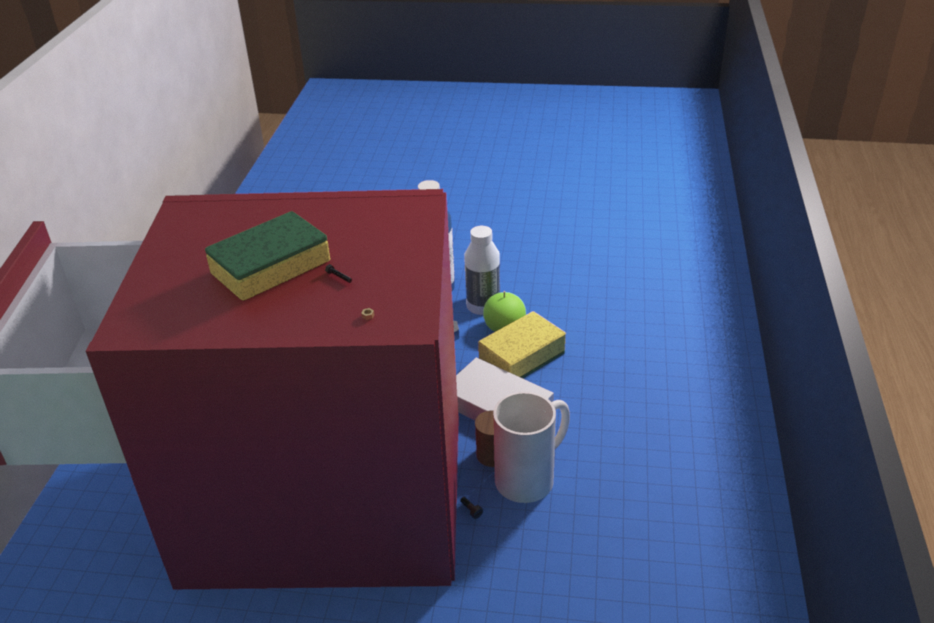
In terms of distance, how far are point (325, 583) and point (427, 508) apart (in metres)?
0.165

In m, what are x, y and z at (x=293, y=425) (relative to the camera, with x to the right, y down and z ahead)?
(-0.158, 0.104, 0.857)

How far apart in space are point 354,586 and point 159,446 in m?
0.269

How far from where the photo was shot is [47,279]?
999 millimetres

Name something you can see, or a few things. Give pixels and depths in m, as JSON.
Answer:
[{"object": "mug", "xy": [527, 451], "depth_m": 1.036}, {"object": "bolt", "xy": [472, 508], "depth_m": 1.070}]

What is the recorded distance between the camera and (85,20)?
56.25 inches

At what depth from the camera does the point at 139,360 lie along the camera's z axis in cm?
81.1

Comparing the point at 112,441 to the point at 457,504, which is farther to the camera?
the point at 457,504

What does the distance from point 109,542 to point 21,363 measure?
246 millimetres

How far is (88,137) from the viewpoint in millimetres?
1450

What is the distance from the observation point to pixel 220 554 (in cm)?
97.1

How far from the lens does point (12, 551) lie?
1057 mm

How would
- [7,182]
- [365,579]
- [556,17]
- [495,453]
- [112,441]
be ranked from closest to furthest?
1. [112,441]
2. [365,579]
3. [495,453]
4. [7,182]
5. [556,17]

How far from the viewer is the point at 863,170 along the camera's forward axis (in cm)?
314.6

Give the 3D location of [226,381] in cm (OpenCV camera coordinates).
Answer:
(-21.1, 6.1, 82.4)

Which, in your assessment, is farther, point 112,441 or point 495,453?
point 495,453

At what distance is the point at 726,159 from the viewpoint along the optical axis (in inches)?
67.53

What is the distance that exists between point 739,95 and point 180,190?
1041 mm
